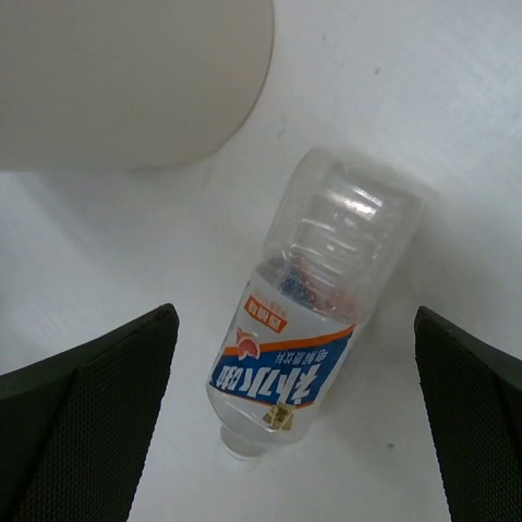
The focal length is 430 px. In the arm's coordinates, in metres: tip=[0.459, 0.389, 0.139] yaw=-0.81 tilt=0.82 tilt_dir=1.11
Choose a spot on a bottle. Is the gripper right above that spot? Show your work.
Bottle: pixel (342, 228)
Where the gripper would land: (345, 285)
Error right in the picture ≈ -0.004 m
Error up in the picture ≈ 0.027 m
Picture right, in the arm's axes = (cos(yaw), sin(yaw)) = (cos(-0.81), sin(-0.81)) = (0.689, -0.724)
Picture up, in the arm's axes = (-sin(yaw), cos(yaw)) = (0.724, 0.689)
Move = error right · picture right + error up · picture up = -0.004 · (0.689, -0.724) + 0.027 · (0.724, 0.689) = (0.017, 0.021) m
Target = tip + move = (0.459, 0.389) + (0.017, 0.021) = (0.476, 0.410) m
Length of the move = √(0.017² + 0.021²) = 0.027 m
Lined up (within 0.02 m)? 0.027 ≥ 0.02, so no
